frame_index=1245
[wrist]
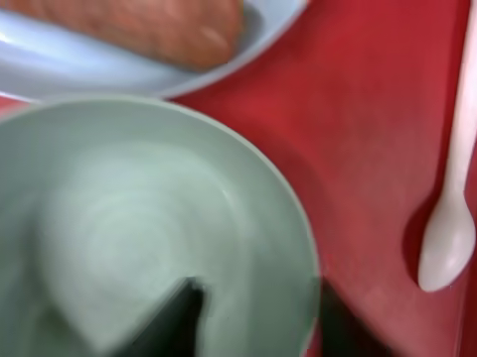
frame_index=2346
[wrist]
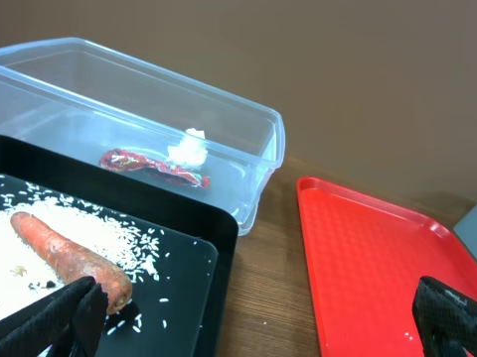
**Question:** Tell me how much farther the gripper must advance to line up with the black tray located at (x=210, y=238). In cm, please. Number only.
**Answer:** 21.6

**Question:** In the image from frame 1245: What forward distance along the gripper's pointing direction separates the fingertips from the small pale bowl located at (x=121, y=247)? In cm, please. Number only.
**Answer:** 3.4

